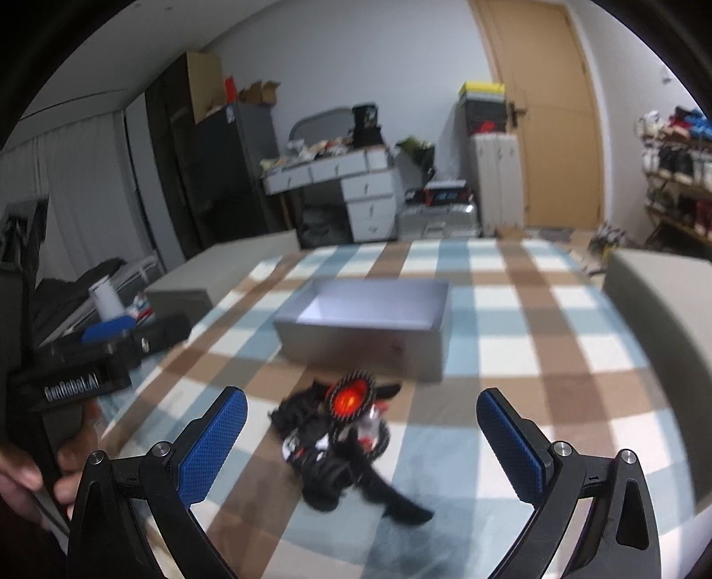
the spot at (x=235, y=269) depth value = 578 mm
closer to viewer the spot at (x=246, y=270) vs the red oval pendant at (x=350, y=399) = the red oval pendant at (x=350, y=399)
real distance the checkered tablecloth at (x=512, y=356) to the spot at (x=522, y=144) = 2129 mm
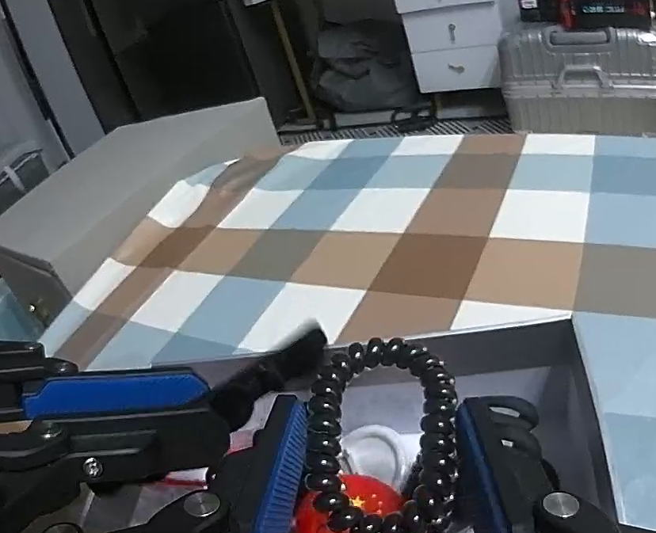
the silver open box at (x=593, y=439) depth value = 128 mm
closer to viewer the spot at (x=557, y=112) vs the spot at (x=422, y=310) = the spot at (x=422, y=310)
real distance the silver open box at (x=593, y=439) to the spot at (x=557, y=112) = 1288 mm
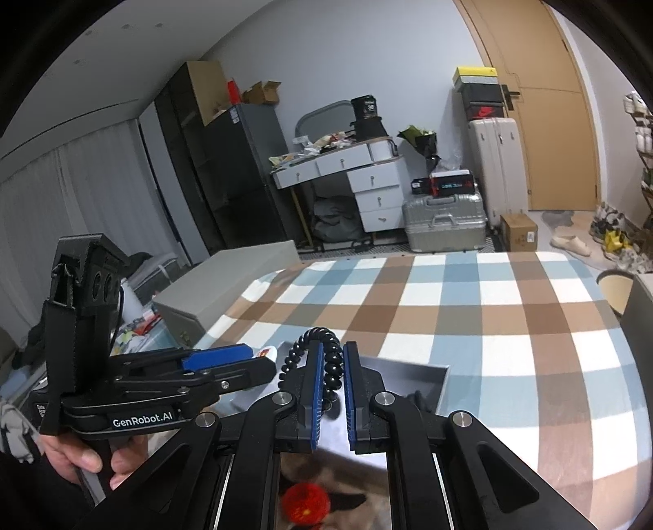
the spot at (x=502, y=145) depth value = 1033 mm
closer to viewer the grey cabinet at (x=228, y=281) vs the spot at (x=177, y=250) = the grey cabinet at (x=228, y=281)
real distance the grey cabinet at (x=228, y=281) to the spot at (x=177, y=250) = 3043 mm
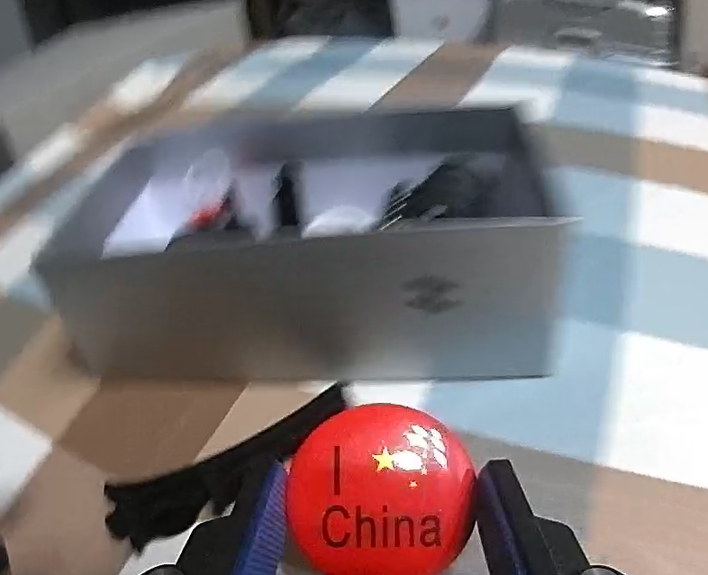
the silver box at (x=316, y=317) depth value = 178 mm
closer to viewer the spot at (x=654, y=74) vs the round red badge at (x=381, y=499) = the round red badge at (x=381, y=499)
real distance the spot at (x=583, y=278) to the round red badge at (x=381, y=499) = 154 mm
